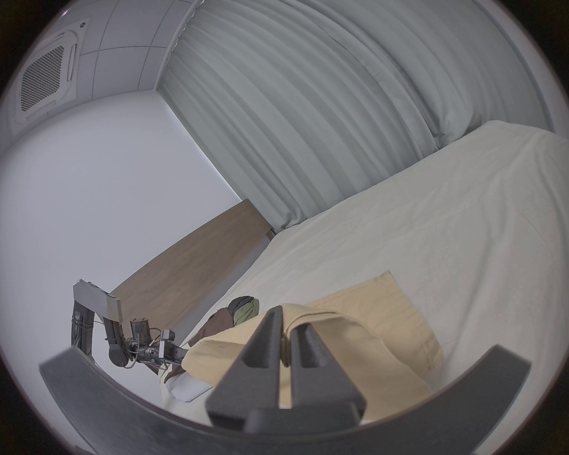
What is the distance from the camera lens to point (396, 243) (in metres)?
0.37

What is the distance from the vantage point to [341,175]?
1022mm

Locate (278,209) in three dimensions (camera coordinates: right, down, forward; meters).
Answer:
(-0.055, -0.171, 1.399)

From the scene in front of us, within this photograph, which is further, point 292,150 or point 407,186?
point 292,150

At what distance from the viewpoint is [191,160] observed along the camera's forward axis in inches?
51.41

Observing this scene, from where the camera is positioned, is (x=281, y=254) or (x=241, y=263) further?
(x=241, y=263)

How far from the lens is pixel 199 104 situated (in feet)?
3.72

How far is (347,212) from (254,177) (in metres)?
0.87

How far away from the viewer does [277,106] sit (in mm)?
944

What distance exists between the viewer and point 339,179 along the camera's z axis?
1.05 metres

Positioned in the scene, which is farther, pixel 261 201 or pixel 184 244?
pixel 261 201

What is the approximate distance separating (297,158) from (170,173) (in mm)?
1115

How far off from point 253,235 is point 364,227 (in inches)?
40.01

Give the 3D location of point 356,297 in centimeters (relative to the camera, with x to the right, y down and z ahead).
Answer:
(16.5, 15.9, 31.4)

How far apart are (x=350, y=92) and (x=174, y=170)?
150.7 cm

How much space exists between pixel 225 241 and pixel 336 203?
928 mm

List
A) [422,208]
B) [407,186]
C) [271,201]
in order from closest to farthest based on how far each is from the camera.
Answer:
[422,208], [407,186], [271,201]

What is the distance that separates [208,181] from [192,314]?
1.16 m

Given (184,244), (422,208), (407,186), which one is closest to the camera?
(422,208)

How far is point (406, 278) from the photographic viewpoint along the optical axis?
0.26m

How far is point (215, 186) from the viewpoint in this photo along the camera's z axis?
1407mm

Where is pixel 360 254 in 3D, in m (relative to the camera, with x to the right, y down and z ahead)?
(0.240, 0.082, 0.447)

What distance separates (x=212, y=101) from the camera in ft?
3.55
